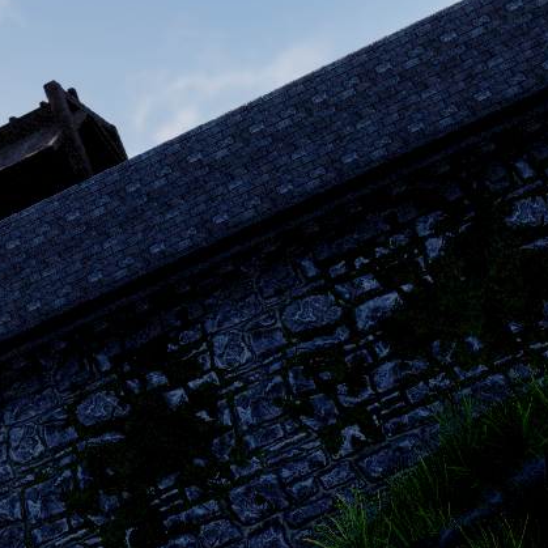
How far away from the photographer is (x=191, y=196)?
9.01 meters

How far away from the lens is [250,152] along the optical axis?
29.1 ft

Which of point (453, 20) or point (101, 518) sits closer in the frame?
point (453, 20)

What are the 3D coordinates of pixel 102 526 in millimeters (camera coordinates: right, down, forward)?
(-3569, 5230, 9470)

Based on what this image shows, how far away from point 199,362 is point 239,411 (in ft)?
4.36

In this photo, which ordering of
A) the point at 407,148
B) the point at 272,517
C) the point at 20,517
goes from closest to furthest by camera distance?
the point at 407,148
the point at 272,517
the point at 20,517

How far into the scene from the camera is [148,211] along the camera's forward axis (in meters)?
9.14

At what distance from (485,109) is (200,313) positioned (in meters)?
7.32

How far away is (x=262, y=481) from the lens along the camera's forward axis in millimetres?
9000

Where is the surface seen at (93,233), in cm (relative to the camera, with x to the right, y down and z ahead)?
(-394, -92, 931)

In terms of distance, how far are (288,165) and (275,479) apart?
648 cm

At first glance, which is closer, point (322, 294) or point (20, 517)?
point (322, 294)

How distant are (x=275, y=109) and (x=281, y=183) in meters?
1.68

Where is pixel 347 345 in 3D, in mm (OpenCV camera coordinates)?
(1539, 1468, 8854)

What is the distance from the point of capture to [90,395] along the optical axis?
31.7 ft

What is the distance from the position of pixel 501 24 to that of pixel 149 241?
877 cm

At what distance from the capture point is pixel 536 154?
8.25m

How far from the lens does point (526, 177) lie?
27.7 ft

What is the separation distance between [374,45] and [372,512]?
31.6ft

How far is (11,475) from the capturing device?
32.3 ft

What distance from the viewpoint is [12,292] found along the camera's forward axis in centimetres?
953

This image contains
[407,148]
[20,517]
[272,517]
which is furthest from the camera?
[20,517]
